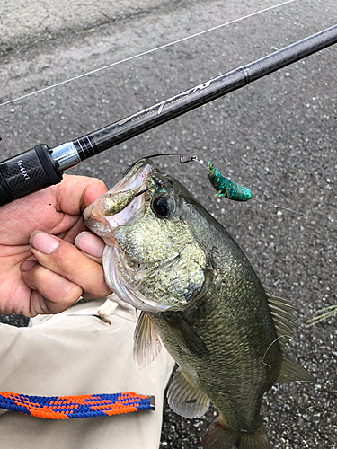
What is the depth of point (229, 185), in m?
0.256
